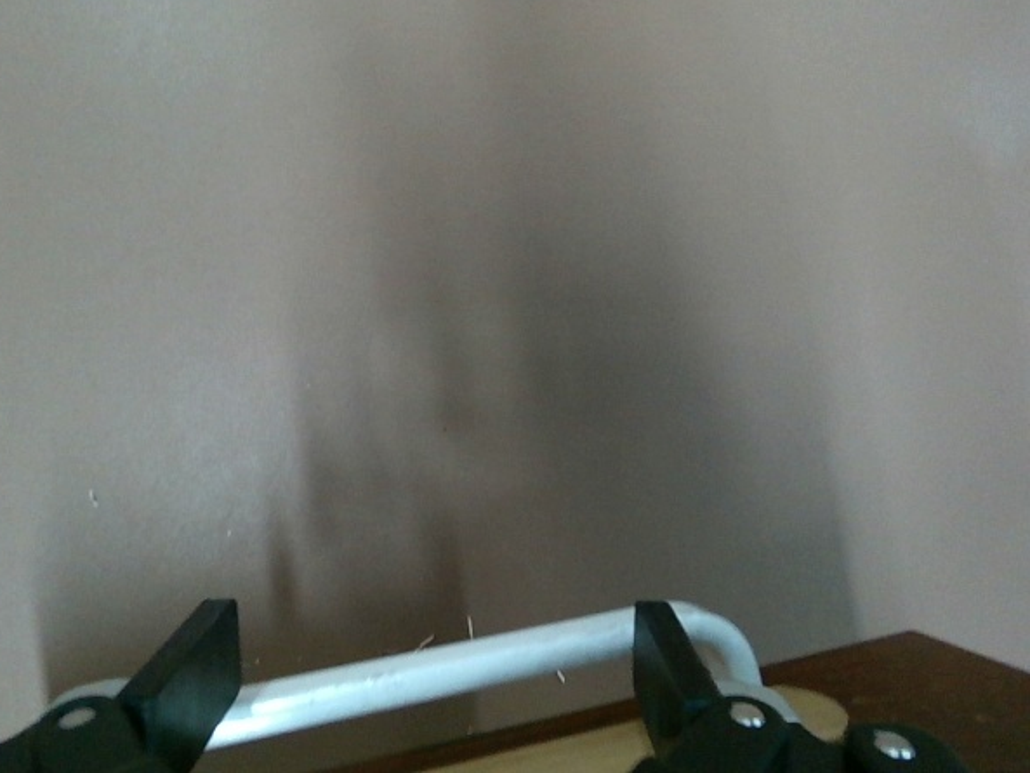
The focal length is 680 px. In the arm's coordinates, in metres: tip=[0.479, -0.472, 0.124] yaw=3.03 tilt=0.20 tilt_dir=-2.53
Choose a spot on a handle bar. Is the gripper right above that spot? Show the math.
Handle bar: pixel (475, 669)
Going straight down, the gripper lands at: (411, 519)
Error right in the image ≈ 0.008 m
Error up in the image ≈ -0.010 m
Image right, in the arm's axes = (cos(yaw), sin(yaw)) = (cos(3.03), sin(3.03)) = (-0.994, 0.111)
Image up, in the arm's axes = (-sin(yaw), cos(yaw)) = (-0.111, -0.994)
Move = error right × image right + error up × image up = 0.008 × (-0.994, 0.111) + (-0.010) × (-0.111, -0.994) = (-0.007, 0.011) m
Goal = tip + move = (0.479, -0.472) + (-0.007, 0.011) = (0.472, -0.461) m
Distance to move = √((-0.007)² + 0.011²) = 0.013 m
Lined up (within 0.02 m)? 0.013 < 0.02, so yes
